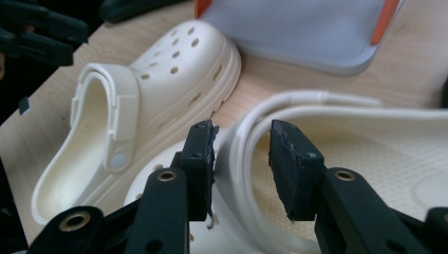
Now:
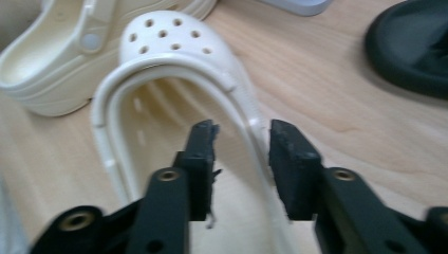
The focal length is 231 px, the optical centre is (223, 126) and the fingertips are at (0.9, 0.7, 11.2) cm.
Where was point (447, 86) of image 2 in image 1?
out of view
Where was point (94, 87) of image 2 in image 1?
[124, 199]
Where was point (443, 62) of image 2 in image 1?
out of view
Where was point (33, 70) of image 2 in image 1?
[70, 199]
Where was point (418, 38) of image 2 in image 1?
out of view
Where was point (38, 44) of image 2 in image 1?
[70, 161]
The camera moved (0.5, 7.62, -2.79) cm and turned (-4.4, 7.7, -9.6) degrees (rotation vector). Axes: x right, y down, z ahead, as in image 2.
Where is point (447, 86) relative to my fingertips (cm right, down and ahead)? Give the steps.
In image 1: out of view, so can't triangulate
Depth ≈ 17.3 cm
Right of the camera ≈ 17.0 cm
Down from the camera ≈ -3.1 cm
From the fingertips = (right, down, depth) - fingertips = (17.0, -3.1, 17.3) - (0.9, 0.7, 11.2) = (16.1, -3.8, 6.1) cm
Between the fingers? no
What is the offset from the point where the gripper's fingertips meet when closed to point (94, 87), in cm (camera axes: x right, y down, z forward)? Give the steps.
In image 1: (124, 199)
Lens distortion: small
Without the rotation = (124, 199) rotated by (4.4, -7.7, 9.6) degrees = (77, 164)
Disparity in y = 164 - 87 = 77 px
Pixels from centre = 164 - 126 = 38 px
Depth = (focal length × move down - pixels from centre × move ahead) / disparity = (231 × 7.62 - 38 × (-2.79)) / 77 = (1760.22 - (-106.02)) / 77 = 1866.24 / 77 = 24.2 cm
Right of the camera ≈ -13.6 cm
Down from the camera ≈ -4.2 cm
From the fingertips = (right, down, depth) - fingertips = (-13.6, -4.2, 24.2) - (0.9, 0.7, 11.2) = (-14.5, -4.9, 13.0) cm
Between the fingers? no
